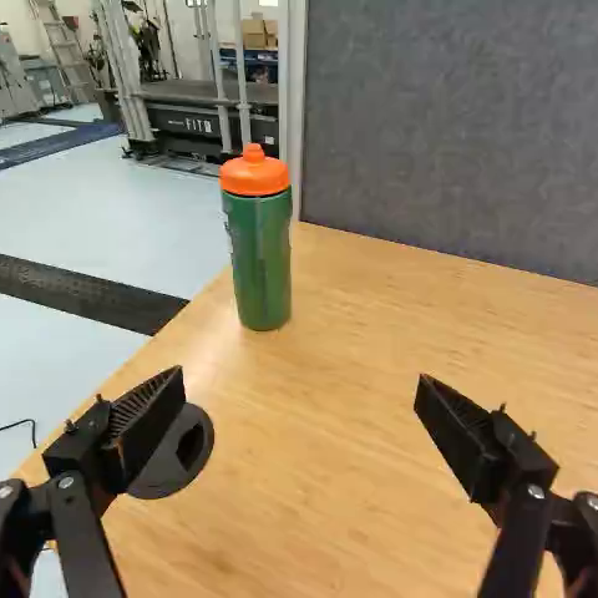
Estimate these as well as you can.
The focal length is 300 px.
Write the position of the green bottle relative to the camera as x, y, z, in millimeters, using the axes x forward, y left, z up. (331, 41, 57)
